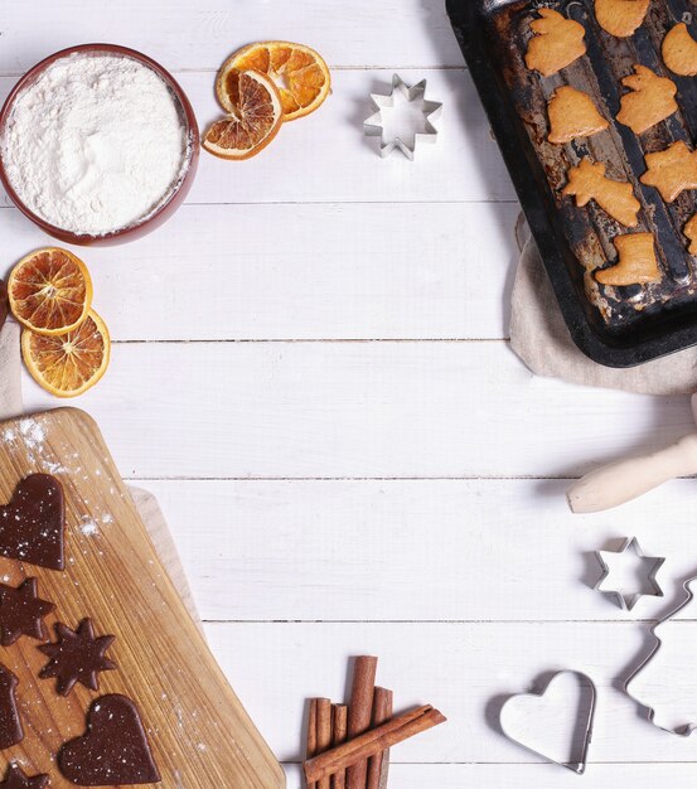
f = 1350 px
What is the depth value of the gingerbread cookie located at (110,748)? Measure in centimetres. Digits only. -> 73.5
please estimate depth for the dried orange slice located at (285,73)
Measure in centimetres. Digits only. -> 76.0
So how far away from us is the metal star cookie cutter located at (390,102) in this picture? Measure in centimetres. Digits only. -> 75.6
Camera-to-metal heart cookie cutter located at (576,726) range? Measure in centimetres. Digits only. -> 77.0
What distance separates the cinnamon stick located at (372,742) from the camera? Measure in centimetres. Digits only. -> 75.6
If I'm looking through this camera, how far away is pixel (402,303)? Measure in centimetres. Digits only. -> 76.8
